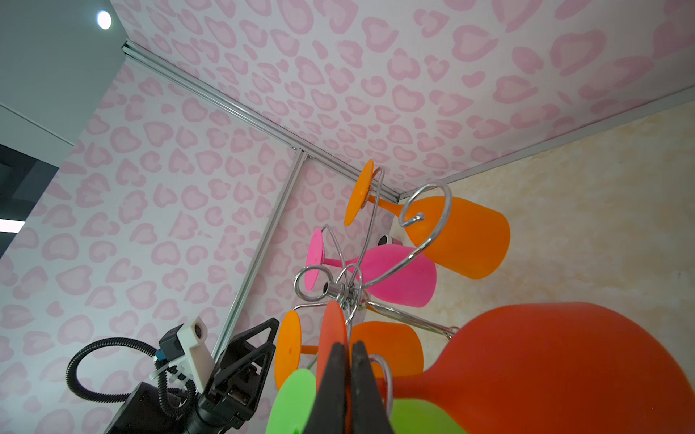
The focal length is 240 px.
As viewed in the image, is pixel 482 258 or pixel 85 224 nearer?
pixel 482 258

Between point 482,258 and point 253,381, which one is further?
point 253,381

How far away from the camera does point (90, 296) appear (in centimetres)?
63.7

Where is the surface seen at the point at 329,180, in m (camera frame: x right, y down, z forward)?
(-0.057, -0.130, 0.900)

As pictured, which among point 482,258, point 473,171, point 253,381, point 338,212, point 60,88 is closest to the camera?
point 482,258

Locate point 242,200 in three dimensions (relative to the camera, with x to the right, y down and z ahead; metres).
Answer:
(-0.333, -0.053, 0.788)

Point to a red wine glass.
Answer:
(545,368)

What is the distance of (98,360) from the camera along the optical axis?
2.064 feet

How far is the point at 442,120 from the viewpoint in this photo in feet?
1.775

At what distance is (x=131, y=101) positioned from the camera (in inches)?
27.72

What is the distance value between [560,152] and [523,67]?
157 millimetres

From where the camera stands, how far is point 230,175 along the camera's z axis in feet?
2.565

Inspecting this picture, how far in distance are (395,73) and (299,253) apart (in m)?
0.584

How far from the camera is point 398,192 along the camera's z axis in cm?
94.9

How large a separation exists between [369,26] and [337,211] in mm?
564

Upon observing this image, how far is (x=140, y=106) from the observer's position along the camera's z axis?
2.334ft

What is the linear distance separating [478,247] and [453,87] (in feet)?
1.093

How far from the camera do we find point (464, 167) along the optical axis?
657mm
